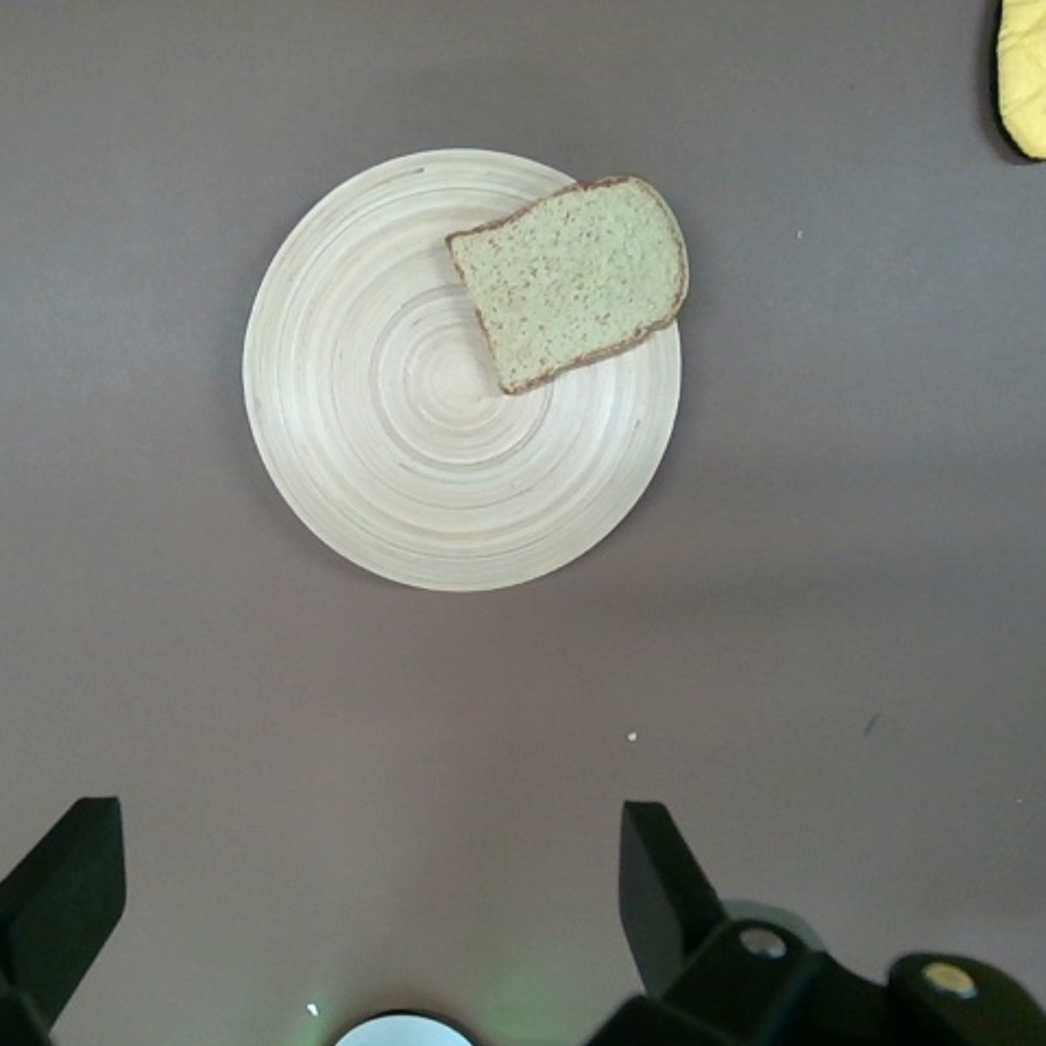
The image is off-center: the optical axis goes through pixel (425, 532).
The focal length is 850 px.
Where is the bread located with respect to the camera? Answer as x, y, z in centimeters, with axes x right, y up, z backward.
10.3, 17.2, -56.0
